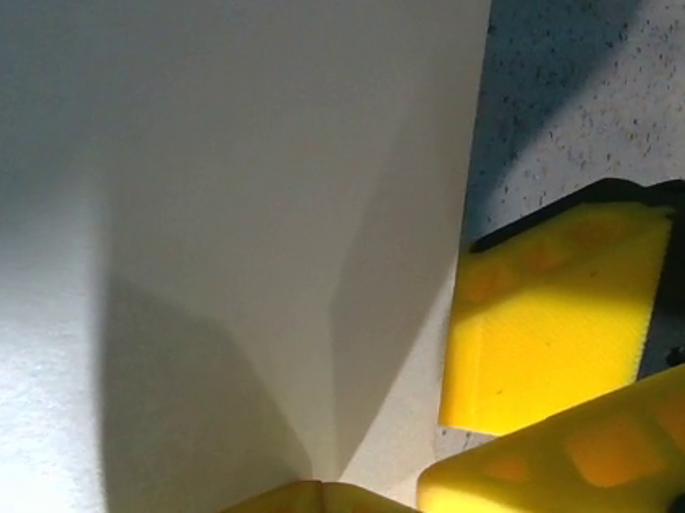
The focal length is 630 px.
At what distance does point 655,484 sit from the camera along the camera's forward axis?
0.265ft

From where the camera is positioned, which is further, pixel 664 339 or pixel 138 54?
pixel 664 339

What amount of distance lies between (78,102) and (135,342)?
33mm

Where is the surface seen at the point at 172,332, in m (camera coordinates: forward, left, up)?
(0.089, 0.024, -0.011)

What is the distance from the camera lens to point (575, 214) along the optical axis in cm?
13.6

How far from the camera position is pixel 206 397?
95 millimetres

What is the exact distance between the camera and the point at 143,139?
0.265ft

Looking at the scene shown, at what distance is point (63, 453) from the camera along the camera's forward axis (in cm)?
8.6

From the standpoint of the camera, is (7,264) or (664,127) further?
(664,127)

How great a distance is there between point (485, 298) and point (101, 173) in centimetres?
7.7

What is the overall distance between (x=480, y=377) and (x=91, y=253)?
0.081m

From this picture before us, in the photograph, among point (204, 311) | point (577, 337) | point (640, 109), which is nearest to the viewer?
point (204, 311)

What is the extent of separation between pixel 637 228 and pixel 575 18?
92 mm

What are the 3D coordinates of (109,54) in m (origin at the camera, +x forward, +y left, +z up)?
(0.076, 0.028, 0.025)

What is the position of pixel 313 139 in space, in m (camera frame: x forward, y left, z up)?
(0.098, 0.005, 0.018)

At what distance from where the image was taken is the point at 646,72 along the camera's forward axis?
0.230 metres

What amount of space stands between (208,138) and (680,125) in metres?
0.238

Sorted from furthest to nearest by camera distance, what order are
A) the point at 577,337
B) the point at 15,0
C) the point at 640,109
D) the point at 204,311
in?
the point at 640,109 → the point at 577,337 → the point at 204,311 → the point at 15,0

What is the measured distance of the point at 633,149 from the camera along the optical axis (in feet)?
0.778

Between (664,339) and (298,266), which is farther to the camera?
(664,339)

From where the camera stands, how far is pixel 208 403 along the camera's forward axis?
0.314 feet

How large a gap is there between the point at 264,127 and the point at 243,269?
0.021 m

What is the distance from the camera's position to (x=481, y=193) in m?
0.175
